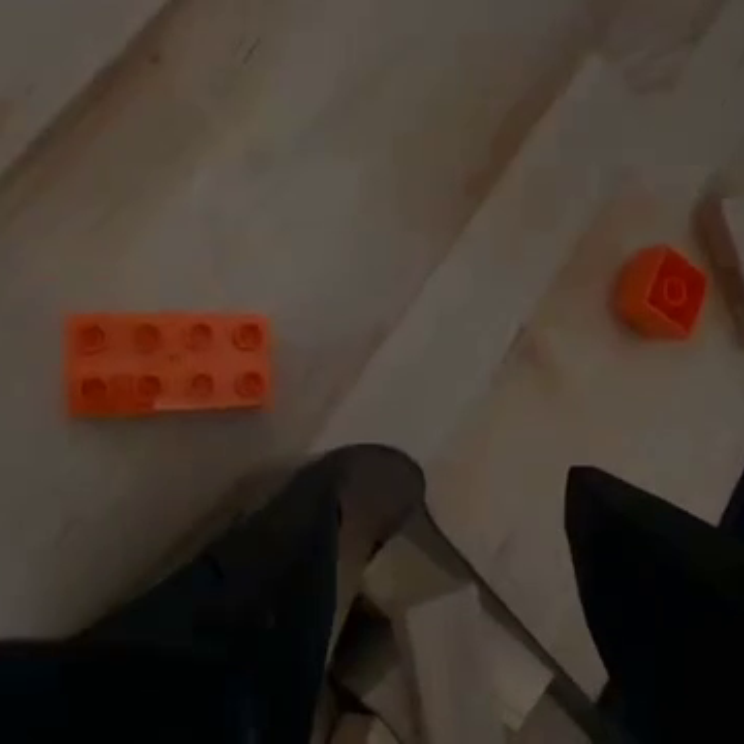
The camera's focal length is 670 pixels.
Am I right that the orange brick @ (153,362) is wider than 18 millimetres?
yes
If you measured the orange brick @ (153,362) with a tape, what would you get along its longest side? Roughly is fine. Write numbers in words.
sixty-three millimetres
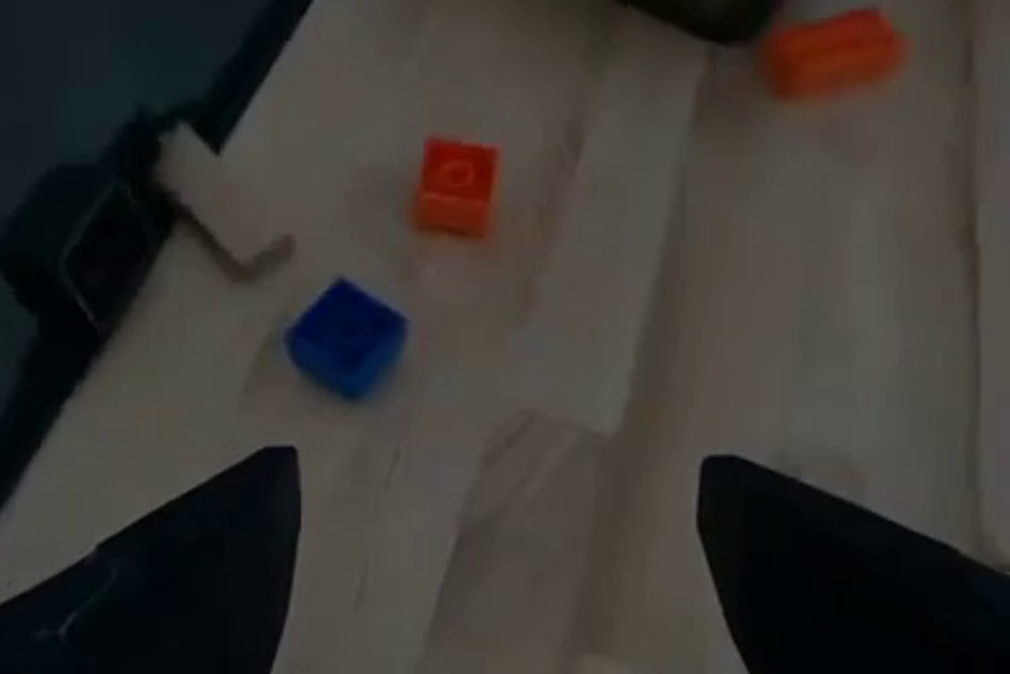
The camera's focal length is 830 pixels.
Am I right that the small red-orange block @ (460,167) is wider than 20 millimetres?
yes
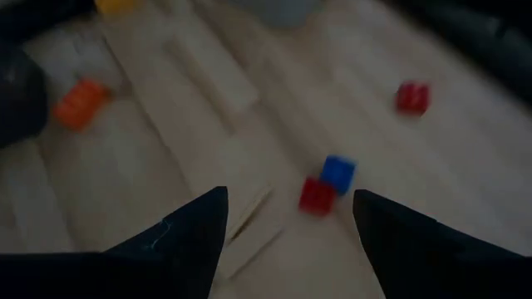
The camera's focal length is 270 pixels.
Am I right that the blue brick @ (337,175) is wider than 20 millimetres?
yes
